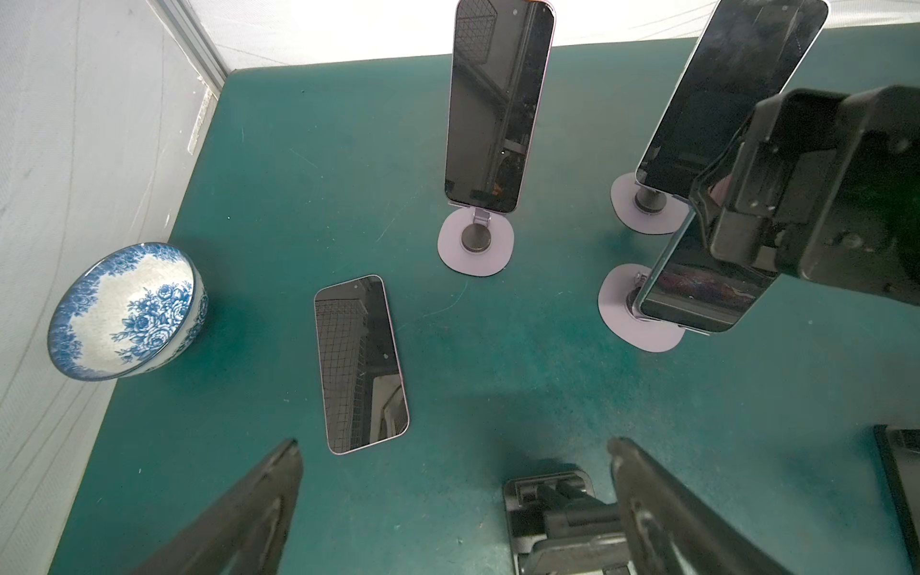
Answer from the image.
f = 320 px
> If the camera pans right, will the blue-and-white bowl seen at (x=125, y=310) drift toward the middle of the frame?
Options: no | yes
no
> Would the horizontal pixel coordinate of the centre be larger than that of the blue-and-white bowl seen at (x=125, y=310)?
Options: no | yes
yes
